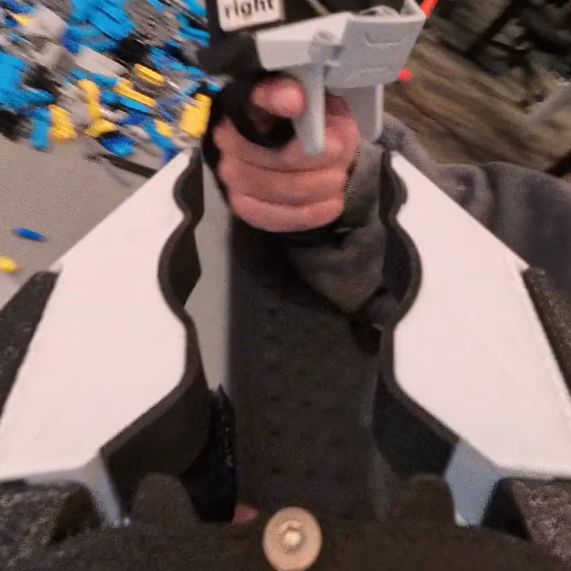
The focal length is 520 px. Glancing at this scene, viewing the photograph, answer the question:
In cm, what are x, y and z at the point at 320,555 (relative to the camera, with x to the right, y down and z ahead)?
(0.4, 2.6, 5.6)

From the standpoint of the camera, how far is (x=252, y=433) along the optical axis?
0.333 meters

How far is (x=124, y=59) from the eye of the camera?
0.465 meters

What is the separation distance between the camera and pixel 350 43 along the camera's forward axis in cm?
17.6

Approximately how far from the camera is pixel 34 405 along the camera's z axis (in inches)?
2.87

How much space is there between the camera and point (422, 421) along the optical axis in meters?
0.073

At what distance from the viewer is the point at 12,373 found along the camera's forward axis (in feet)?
0.252

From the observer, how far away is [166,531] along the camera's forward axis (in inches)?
2.25

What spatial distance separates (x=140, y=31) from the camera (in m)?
0.486

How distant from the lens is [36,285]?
0.297 ft
